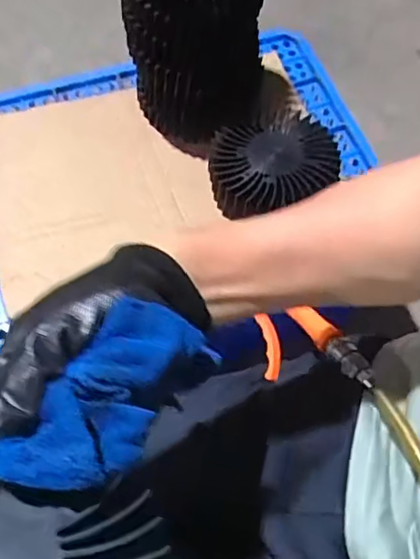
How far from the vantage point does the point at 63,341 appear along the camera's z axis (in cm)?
26.6

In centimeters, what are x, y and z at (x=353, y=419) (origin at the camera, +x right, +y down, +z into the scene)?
(11.2, 11.0, 43.5)

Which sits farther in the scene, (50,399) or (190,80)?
(190,80)

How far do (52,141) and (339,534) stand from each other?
58.9 centimetres

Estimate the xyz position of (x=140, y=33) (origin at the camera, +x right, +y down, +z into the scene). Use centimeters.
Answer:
(-7.9, -27.5, 64.6)

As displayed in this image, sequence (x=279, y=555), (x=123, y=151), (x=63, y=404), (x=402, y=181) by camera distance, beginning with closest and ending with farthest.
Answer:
(x=63, y=404), (x=402, y=181), (x=279, y=555), (x=123, y=151)

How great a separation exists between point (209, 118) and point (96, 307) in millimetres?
518

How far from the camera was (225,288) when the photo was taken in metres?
0.32

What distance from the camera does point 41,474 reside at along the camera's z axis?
0.24 meters

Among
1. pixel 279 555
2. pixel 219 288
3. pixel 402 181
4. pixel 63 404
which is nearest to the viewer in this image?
pixel 63 404

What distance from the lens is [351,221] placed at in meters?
0.34

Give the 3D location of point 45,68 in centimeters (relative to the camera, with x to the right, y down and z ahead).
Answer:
(-34.3, -43.6, 117.9)

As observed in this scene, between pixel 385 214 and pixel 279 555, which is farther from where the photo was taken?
pixel 279 555

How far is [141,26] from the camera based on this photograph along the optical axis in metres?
0.64

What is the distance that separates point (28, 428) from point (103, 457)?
3.8 cm

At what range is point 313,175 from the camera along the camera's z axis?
68.6 cm

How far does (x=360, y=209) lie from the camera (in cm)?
34.8

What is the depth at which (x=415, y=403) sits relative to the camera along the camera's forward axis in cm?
43.2

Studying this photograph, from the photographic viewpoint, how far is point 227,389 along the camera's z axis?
50.5 centimetres

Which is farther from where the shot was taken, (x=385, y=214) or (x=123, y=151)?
(x=123, y=151)

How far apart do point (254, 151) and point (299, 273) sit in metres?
0.39

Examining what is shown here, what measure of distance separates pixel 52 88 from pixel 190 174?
9.12 inches

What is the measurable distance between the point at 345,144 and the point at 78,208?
367mm
